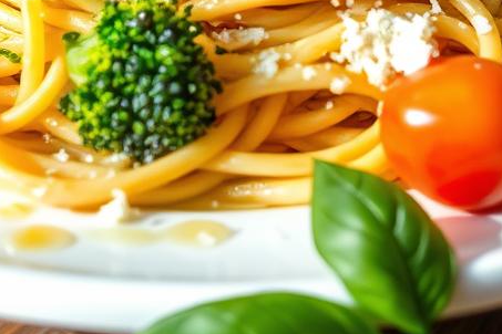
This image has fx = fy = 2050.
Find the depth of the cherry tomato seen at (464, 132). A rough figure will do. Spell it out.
sixteen inches
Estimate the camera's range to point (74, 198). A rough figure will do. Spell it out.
sixteen inches
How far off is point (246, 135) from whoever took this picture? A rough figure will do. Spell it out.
eighteen inches
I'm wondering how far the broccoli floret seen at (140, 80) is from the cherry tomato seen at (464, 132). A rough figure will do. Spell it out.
three inches
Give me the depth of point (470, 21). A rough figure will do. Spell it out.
eighteen inches
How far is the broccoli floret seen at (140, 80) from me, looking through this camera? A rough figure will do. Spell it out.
seventeen inches
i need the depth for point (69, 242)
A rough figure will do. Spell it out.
sixteen inches
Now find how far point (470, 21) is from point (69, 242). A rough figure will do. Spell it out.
four inches
